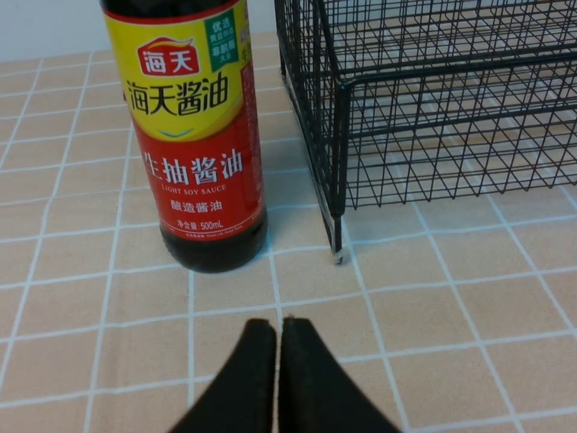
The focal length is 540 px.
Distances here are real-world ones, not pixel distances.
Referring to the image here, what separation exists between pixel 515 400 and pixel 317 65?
19.7cm

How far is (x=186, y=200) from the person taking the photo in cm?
28.9

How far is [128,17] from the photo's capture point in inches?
8.60

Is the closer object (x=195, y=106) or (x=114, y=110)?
(x=195, y=106)

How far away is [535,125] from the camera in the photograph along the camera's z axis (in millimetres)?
406

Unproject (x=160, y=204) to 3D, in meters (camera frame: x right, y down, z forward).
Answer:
(-0.072, -0.007, 0.304)

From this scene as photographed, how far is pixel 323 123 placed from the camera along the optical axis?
1.013ft

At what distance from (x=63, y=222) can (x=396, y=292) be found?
0.742ft

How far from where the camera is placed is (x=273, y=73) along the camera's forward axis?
1.673 ft

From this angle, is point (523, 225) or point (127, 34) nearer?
point (127, 34)

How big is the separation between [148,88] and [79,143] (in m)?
0.22

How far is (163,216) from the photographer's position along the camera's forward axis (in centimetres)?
31.0

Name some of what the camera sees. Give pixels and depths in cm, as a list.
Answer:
- red-label bottle (192, 138): 26.0 cm

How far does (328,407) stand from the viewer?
0.262ft

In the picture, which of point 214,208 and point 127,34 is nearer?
point 127,34

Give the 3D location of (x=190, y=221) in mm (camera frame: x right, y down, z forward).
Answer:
(-54, 3, 299)

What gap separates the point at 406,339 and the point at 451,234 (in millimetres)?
88

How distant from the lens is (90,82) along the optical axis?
0.51 meters
